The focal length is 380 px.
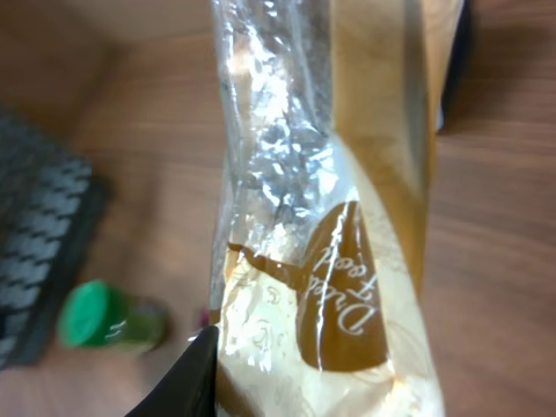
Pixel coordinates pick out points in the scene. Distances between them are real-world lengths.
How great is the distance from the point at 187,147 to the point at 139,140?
137mm

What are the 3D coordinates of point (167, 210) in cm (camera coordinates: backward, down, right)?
(-51.5, 0.2, -15.2)

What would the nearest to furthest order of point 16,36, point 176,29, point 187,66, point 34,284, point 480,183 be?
point 480,183 → point 34,284 → point 187,66 → point 176,29 → point 16,36

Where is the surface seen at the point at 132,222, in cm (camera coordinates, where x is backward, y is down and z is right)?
(-55.0, 2.1, -21.4)

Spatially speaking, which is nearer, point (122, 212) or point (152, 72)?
point (122, 212)

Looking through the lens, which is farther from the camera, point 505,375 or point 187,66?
point 187,66

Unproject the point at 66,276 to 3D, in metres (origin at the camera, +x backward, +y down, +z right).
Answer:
(-0.575, 0.105, -0.328)

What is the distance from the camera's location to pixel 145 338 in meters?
0.406

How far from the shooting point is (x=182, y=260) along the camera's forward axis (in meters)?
0.457

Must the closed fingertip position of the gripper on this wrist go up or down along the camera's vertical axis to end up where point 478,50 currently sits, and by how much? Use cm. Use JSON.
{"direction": "up", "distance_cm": 18.2}

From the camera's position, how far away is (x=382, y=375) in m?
0.062

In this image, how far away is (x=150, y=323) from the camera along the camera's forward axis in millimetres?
406

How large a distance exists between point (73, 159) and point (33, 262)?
165mm

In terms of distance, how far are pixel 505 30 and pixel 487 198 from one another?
0.168 metres

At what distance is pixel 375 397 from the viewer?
0.062 meters

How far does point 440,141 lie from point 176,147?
378 millimetres

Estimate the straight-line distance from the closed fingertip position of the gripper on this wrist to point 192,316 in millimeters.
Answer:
340

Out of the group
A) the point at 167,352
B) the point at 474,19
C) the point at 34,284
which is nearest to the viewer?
the point at 474,19

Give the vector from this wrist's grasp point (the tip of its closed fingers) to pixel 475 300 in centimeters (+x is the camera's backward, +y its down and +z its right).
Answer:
(-17.5, 3.2, 14.3)

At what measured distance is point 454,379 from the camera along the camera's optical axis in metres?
0.258

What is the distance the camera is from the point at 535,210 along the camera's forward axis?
27.2 centimetres

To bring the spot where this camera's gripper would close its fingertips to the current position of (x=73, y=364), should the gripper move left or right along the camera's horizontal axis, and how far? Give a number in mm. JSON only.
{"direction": "left", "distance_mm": 272}

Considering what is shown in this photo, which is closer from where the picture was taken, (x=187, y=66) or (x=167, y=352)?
(x=167, y=352)

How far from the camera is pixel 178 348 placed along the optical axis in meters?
0.405

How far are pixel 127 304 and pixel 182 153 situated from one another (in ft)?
0.798

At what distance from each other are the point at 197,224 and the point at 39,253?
260mm

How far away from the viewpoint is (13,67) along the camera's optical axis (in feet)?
2.540
